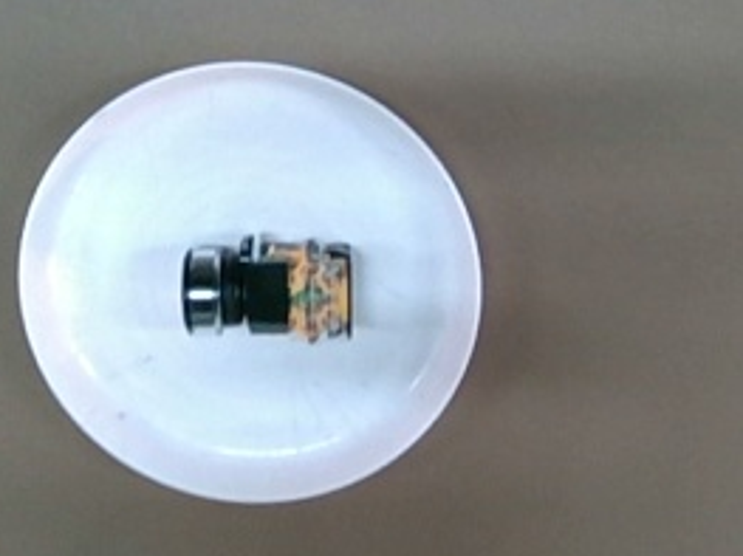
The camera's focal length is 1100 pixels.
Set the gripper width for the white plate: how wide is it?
Around 18.4cm.
